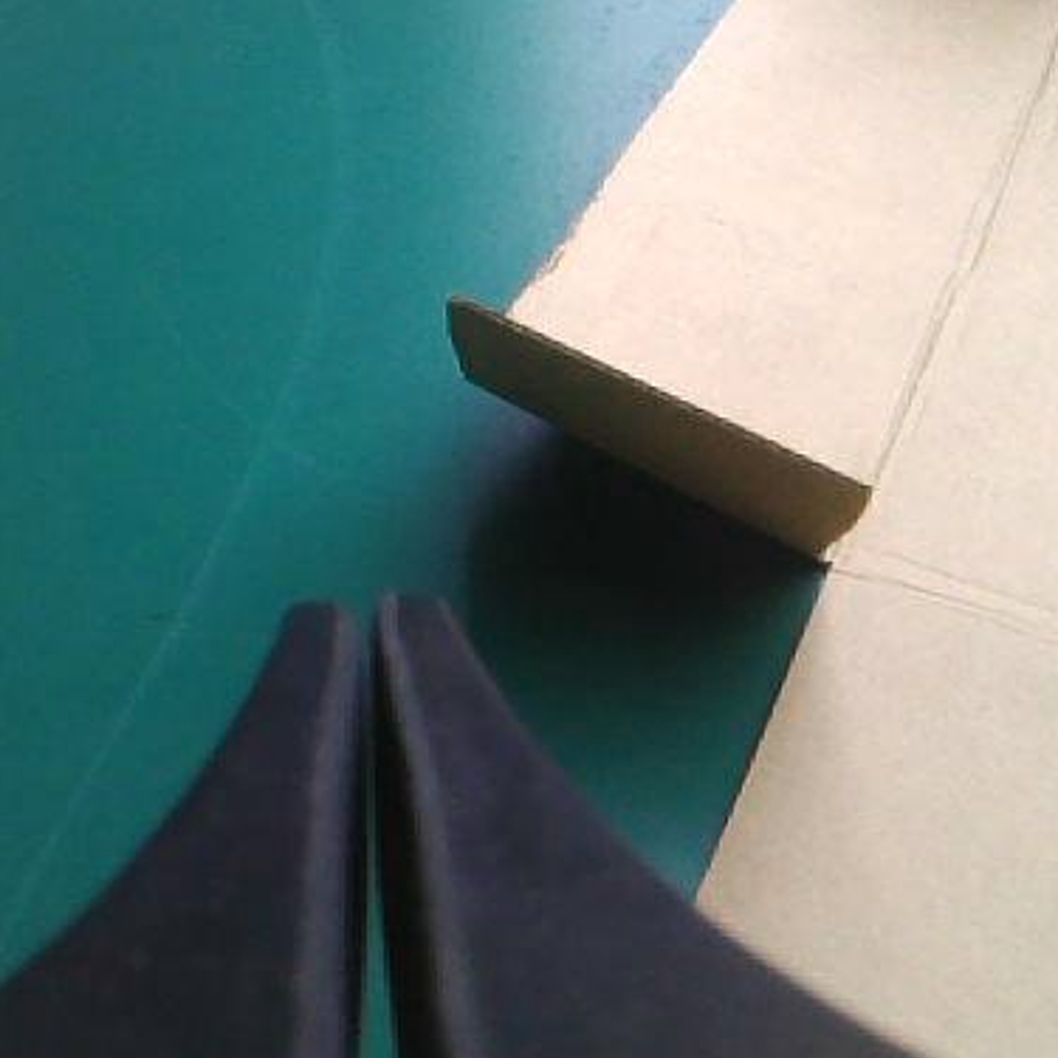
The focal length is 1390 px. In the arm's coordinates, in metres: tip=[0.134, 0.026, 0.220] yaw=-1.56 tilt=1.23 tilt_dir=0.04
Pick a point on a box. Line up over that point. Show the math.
Box: pixel (1036, 379)
Going straight down, the gripper lands: below the picture
Offset right in the picture ~ 0.164 m
Offset up in the picture ~ 0.193 m
Picture right, in the arm's axes = (cos(yaw), sin(yaw)) = (cos(-1.56), sin(-1.56)) = (0.011, -1.000)
Picture up, in the arm's axes = (-sin(yaw), cos(yaw)) = (1.000, 0.011)
Move = offset right * picture right + offset up * picture up = 0.164 * (0.011, -1.000) + 0.193 * (1.000, 0.011) = (0.195, -0.162) m
Target = tip + move = (0.134, 0.026) + (0.195, -0.162) = (0.329, -0.136) m
Length of the move = sqrt(0.195**2 + (-0.162)**2) = 0.254 m
Lined up to begin with (within 0.02 m)? 0.254 >= 0.02, so no
